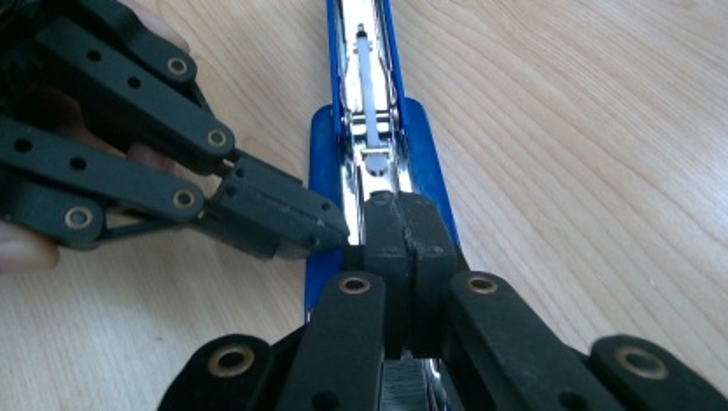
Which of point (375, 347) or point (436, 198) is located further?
point (436, 198)

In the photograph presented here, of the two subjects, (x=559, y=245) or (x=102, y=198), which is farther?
(x=559, y=245)

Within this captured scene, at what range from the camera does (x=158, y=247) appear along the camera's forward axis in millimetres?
149

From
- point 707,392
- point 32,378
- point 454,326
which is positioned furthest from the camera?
point 32,378

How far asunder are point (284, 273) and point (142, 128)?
0.069 m

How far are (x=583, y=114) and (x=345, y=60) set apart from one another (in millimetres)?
108

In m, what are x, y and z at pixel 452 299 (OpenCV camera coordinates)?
(0.016, 0.017, 0.070)

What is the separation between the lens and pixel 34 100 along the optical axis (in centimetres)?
10.1

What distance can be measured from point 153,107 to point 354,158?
0.055 m

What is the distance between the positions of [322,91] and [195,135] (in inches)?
3.41

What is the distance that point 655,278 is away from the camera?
0.138 metres

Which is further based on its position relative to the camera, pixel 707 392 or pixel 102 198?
pixel 102 198

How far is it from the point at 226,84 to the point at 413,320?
15.0 cm

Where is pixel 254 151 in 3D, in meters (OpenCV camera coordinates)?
(-0.047, -0.024, 0.165)

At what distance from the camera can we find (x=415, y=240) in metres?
0.079

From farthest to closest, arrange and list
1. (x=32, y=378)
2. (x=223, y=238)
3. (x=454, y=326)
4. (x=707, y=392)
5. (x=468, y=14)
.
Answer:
(x=468, y=14)
(x=32, y=378)
(x=223, y=238)
(x=454, y=326)
(x=707, y=392)

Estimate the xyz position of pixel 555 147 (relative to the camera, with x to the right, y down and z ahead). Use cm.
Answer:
(8.2, -2.5, 16.1)

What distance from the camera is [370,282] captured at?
0.072 meters

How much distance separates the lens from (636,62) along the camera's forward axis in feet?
0.584

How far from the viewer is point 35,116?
104 millimetres

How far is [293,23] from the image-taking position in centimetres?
19.5

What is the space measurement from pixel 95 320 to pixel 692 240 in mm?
225

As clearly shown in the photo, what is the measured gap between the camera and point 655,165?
0.156m
